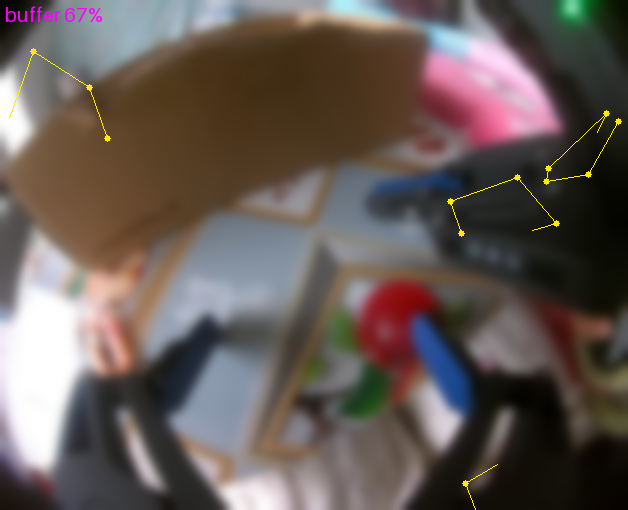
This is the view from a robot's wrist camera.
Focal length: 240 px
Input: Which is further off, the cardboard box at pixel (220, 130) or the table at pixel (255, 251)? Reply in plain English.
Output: Given the cardboard box at pixel (220, 130) and the table at pixel (255, 251), the farther one from the lens is the table.
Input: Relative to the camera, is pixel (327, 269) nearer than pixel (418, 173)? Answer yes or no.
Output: yes
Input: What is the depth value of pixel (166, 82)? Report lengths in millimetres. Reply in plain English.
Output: From the viewpoint of this photo, pixel (166, 82) is 74 mm away.
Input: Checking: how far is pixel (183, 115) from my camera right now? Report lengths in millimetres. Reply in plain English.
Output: In camera coordinates, pixel (183, 115) has a depth of 93 mm.
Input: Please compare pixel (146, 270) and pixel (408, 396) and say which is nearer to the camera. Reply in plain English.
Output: Comparing pixel (146, 270) with pixel (408, 396), the nearer to the camera is pixel (408, 396).
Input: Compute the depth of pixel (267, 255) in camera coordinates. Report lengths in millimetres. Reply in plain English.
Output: The depth of pixel (267, 255) is 138 mm.
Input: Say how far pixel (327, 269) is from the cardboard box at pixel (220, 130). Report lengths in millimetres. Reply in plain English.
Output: The 3D distance between pixel (327, 269) and the cardboard box at pixel (220, 130) comes to 98 mm.
